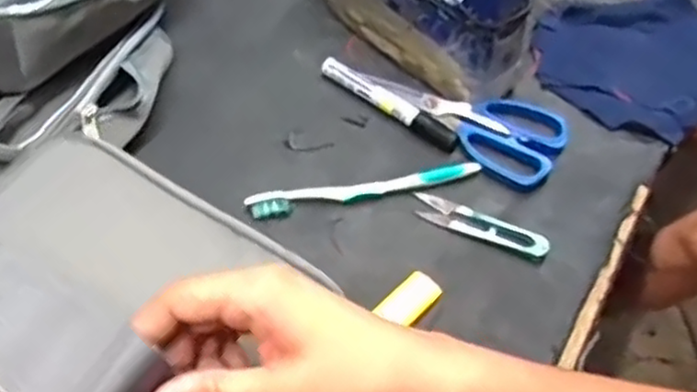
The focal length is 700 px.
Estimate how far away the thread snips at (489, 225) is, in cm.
51.7
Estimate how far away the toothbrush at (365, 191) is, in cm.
53.0
